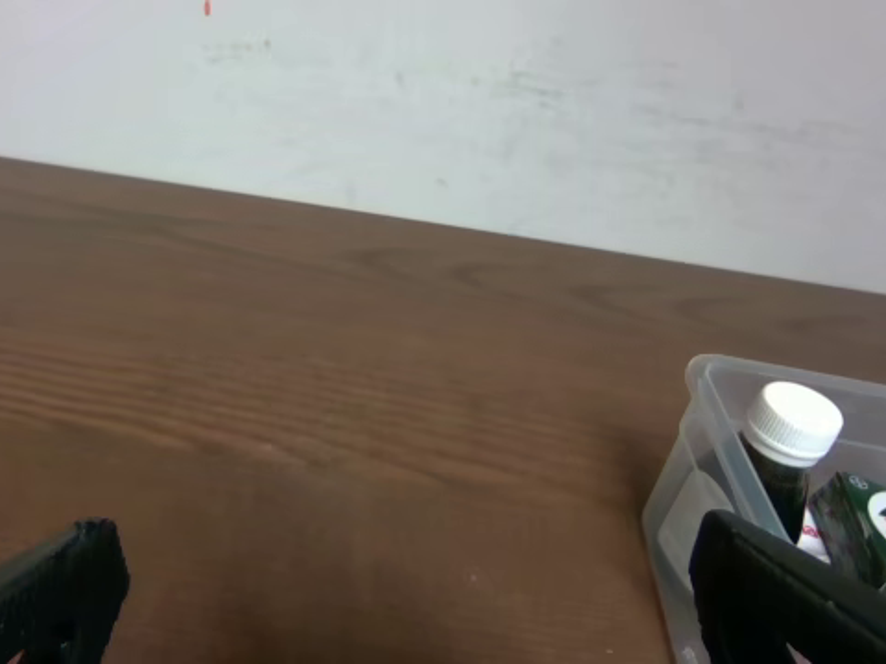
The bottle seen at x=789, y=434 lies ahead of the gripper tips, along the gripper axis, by 11.9 centimeters.
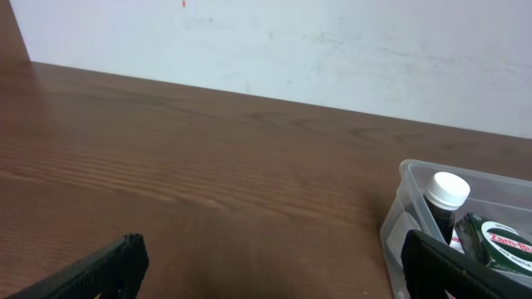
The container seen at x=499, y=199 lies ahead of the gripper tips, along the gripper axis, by 17.0 centimeters.
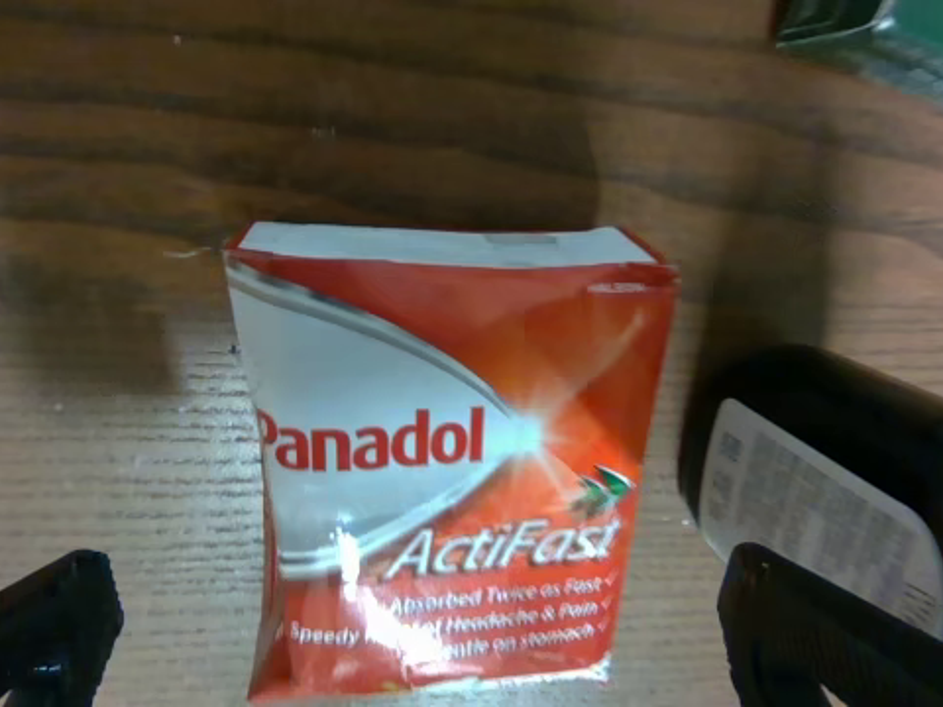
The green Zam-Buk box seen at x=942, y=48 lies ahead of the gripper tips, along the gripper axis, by 4.3 centimeters.
